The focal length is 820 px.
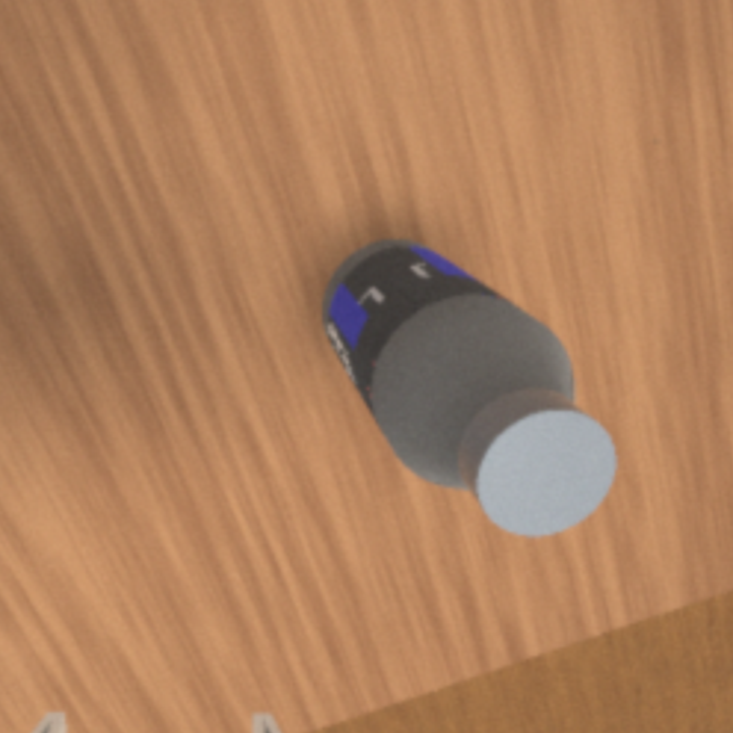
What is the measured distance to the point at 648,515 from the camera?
1.206 feet

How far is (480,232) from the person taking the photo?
310 millimetres

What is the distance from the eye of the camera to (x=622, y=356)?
0.34 meters

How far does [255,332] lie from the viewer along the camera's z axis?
0.995 ft

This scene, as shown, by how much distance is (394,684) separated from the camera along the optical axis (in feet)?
1.22

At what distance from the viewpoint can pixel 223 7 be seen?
0.27 m

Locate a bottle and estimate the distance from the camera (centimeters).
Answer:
(468, 388), 19.6 centimeters

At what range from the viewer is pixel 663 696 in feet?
5.05

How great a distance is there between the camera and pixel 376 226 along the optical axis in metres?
0.30
